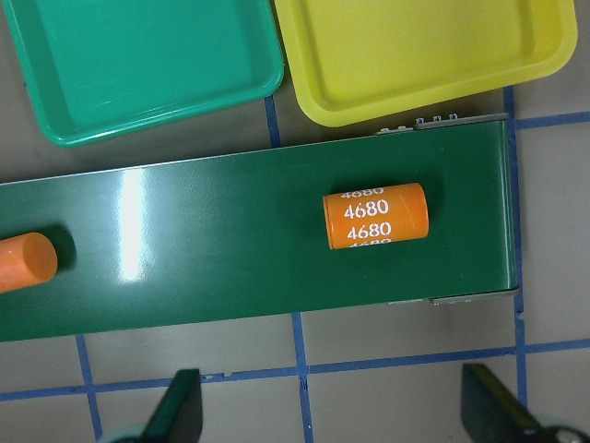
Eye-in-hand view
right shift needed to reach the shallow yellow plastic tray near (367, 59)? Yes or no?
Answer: Yes
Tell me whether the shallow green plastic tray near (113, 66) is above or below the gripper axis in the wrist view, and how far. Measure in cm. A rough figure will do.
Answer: 18 cm up
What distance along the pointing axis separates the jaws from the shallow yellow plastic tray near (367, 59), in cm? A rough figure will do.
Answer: 29 cm
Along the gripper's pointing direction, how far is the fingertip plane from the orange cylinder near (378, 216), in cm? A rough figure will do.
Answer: 19 cm
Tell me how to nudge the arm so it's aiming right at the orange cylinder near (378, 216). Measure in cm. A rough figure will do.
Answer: 5 cm to the right and 4 cm up
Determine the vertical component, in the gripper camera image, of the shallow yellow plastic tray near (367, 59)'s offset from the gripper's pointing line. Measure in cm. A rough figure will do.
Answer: 19 cm up
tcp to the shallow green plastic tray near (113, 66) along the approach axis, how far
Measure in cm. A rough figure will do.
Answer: 30 cm
